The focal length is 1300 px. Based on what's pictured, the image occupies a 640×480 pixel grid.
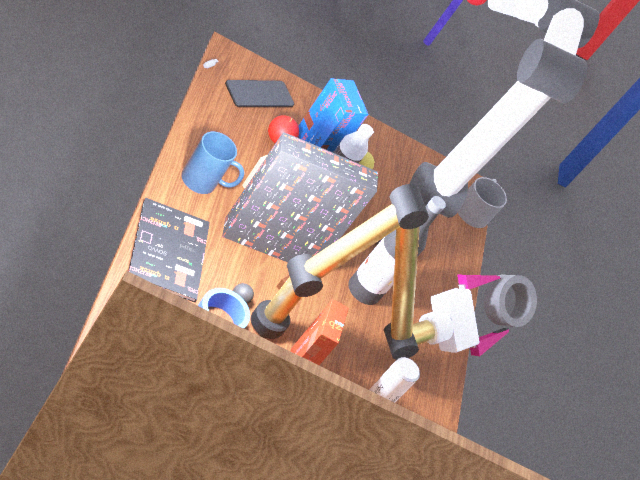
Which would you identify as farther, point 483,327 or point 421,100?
point 421,100

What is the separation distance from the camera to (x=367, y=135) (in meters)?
2.73

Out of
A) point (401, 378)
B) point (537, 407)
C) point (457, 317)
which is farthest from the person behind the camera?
point (537, 407)

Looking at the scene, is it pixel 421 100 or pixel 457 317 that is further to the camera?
pixel 421 100

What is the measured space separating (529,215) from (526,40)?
916mm

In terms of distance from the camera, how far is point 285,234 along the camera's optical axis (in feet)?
8.45

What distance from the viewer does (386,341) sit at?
8.638 feet

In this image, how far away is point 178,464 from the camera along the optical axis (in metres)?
2.17

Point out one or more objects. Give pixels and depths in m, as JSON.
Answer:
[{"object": "mug", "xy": [482, 202], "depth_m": 2.929}]

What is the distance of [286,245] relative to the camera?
8.527 feet

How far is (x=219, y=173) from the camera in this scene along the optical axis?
2601 millimetres

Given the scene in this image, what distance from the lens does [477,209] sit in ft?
9.66

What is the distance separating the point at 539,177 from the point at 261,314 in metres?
2.06

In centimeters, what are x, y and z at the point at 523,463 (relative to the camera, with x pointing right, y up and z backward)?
(54.8, -60.2, -349.4)

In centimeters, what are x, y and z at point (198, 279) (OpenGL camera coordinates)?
(-23.3, -7.6, -248.4)

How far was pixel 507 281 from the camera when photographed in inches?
105.03

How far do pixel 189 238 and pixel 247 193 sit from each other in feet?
0.47

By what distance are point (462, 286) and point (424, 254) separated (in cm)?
23.8
